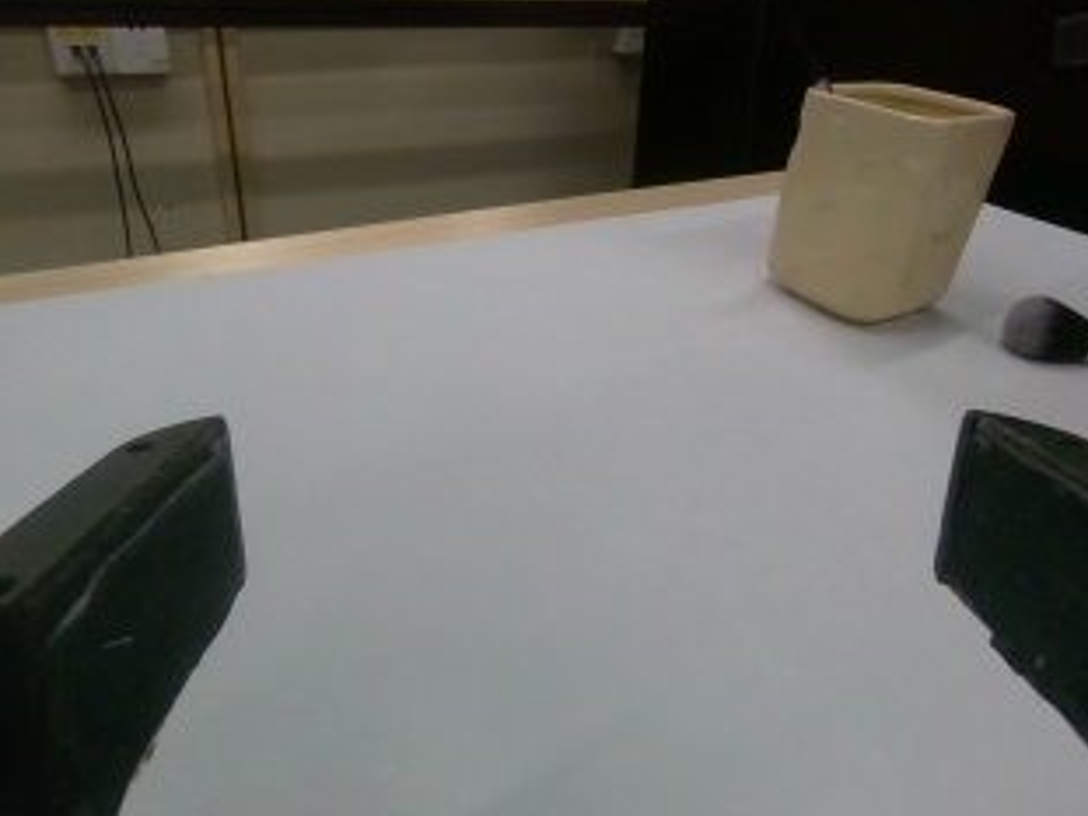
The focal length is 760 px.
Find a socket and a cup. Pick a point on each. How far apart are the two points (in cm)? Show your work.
Socket: pixel (131, 47), depth: about 121.8 cm
Cup: pixel (897, 148), depth: about 35.3 cm
Gap in the image plane: about 91.4 cm
Depth gap = 121.8 - 35.3 = 86.5 cm
Distance = sqrt(gap in the image plane^2 + depth gap^2) = sqrt(91.4^2 + 86.5^2) = 125.8 cm
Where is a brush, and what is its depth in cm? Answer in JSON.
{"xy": [1051, 334], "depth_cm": 37.3}
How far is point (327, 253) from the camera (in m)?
0.488
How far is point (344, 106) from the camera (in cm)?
147.7
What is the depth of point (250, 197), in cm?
146.9
